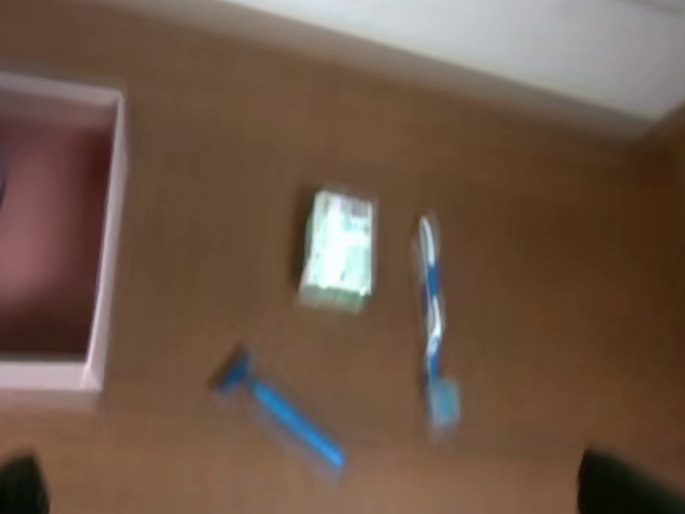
The fingertips would draw level with the blue handle @ [277, 405] after a forward move of 0.26 metres.
The lateral shift required before the jaws line up with the blue handle @ [277, 405] is 0.02 metres left.
